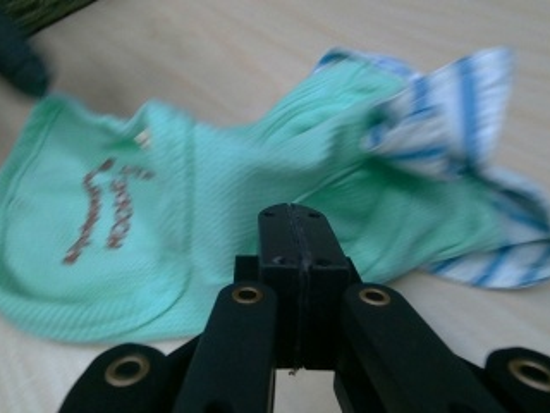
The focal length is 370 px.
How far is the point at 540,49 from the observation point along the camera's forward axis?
220 mm

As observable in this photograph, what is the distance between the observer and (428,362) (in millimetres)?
54

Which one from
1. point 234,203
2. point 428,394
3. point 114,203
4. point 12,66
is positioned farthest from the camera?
point 114,203

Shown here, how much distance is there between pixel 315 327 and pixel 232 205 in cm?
6.4

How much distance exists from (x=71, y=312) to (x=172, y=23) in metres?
0.224

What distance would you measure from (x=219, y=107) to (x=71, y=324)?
0.141 metres

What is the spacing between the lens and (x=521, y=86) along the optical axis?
0.206 m

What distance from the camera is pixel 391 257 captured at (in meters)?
0.143

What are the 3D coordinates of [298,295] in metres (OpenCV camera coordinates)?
(0.005, 0.018, 0.076)

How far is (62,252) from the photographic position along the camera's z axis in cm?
18.0

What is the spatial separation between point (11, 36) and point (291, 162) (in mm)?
141

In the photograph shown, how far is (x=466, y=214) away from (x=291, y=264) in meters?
0.110

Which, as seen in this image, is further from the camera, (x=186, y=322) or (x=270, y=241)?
(x=186, y=322)

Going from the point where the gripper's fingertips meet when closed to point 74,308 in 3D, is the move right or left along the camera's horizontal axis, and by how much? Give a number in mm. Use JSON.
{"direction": "left", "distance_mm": 90}

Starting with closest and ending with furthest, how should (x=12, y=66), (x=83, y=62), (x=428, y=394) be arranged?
(x=428, y=394)
(x=12, y=66)
(x=83, y=62)

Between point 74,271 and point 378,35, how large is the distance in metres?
0.226

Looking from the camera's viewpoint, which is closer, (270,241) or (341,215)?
(270,241)

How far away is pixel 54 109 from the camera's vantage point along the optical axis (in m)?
0.218

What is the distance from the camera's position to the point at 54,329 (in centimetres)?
15.7

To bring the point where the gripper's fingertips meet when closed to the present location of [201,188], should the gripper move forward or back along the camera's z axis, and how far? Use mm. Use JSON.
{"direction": "forward", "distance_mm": 21}

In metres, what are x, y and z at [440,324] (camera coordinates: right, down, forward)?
(0.063, 0.045, 0.146)

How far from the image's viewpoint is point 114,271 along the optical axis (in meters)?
0.169

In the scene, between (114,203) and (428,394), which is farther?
(114,203)

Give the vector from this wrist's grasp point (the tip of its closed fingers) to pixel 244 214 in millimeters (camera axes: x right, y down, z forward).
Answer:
(-12, -4, 20)

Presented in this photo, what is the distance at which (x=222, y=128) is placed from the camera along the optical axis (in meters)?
0.213

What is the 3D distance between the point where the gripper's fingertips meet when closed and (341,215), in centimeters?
5.0

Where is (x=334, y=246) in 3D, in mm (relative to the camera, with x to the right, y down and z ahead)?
(13, 9, 81)
